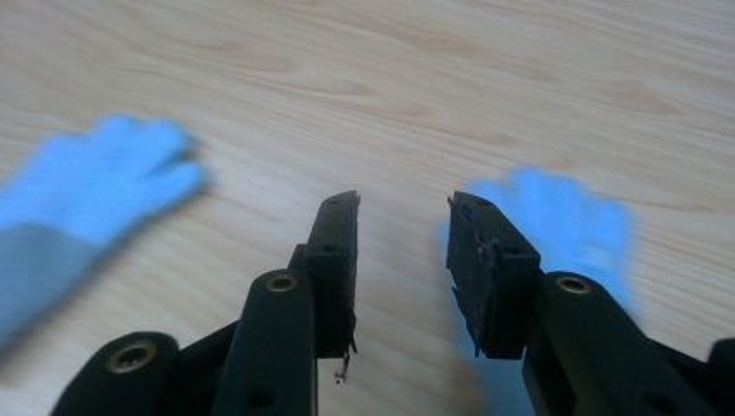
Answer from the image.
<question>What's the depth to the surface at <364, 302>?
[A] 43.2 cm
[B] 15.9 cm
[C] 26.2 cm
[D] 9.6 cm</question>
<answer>[B]</answer>
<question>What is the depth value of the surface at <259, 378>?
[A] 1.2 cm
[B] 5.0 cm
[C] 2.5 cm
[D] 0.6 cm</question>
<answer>[B]</answer>
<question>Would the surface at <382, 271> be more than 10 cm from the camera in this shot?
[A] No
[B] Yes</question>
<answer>[B]</answer>
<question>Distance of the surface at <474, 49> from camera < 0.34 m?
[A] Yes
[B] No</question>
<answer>[A]</answer>
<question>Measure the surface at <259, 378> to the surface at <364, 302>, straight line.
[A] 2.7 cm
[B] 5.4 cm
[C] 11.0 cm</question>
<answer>[C]</answer>
